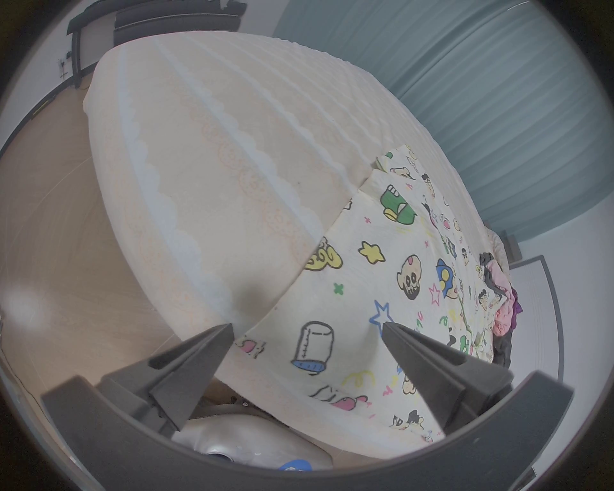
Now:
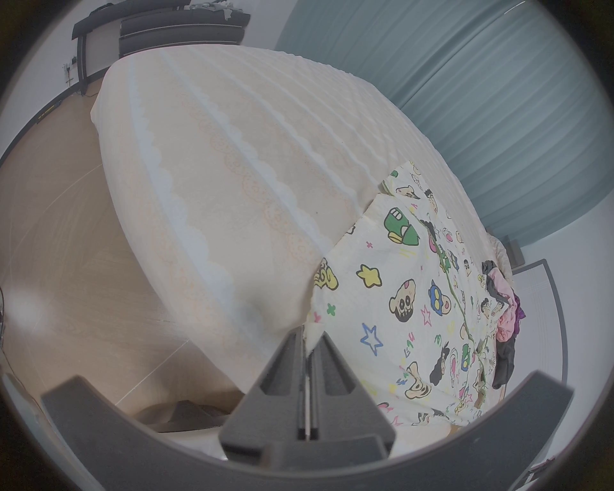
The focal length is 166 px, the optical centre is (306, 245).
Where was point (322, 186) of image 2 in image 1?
[307, 158]
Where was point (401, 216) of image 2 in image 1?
[398, 193]
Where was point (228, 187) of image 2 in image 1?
[203, 155]
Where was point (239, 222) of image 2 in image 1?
[211, 189]
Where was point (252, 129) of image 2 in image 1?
[235, 103]
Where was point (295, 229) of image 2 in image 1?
[272, 198]
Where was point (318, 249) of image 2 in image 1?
[298, 220]
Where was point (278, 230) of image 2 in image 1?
[253, 198]
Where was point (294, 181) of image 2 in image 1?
[276, 151]
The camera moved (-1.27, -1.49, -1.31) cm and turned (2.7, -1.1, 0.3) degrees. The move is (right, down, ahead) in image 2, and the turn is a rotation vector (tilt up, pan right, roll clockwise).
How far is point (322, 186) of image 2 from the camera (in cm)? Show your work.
Same point in image 1: (307, 158)
Lens distortion: too large to triangulate
Depth ≈ 16.0 cm
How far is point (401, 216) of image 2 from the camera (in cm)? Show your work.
Same point in image 1: (398, 193)
Lens distortion: too large to triangulate
Depth ≈ 16.9 cm
